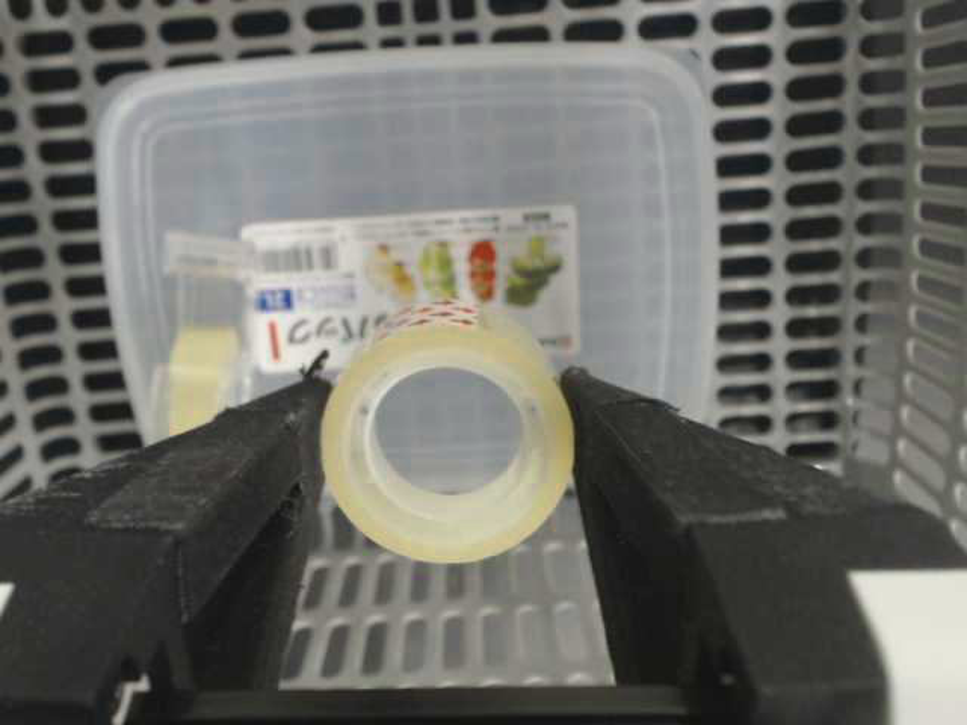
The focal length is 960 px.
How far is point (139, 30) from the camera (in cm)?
32.9
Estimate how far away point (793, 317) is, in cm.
37.2
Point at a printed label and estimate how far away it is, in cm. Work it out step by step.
Location: (330, 278)
Opposite edges: (252, 299), (578, 278)
Span in pixels = sqrt((578 - 252)^2 + (299 - 278)^2) = 327 px
Physical span ≈ 11.5 cm
Distance = focal length * physical span / span in pixels = 960 * 11.5 / 327 = 33.8 cm
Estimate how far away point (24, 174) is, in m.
0.338
